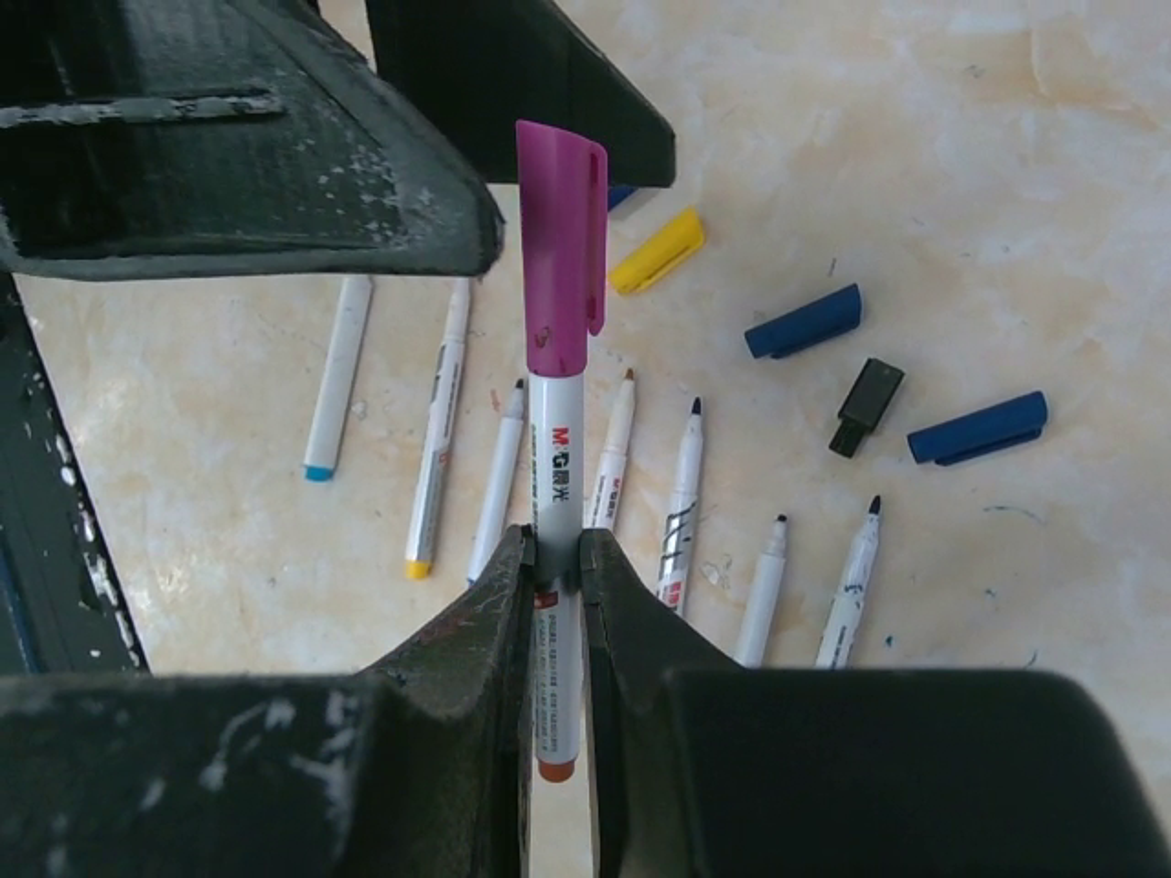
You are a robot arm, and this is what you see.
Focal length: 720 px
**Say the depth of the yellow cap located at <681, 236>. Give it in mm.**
270 mm

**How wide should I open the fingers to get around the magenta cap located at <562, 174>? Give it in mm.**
14 mm

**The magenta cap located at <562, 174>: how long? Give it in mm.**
39 mm

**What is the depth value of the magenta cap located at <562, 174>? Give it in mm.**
113 mm

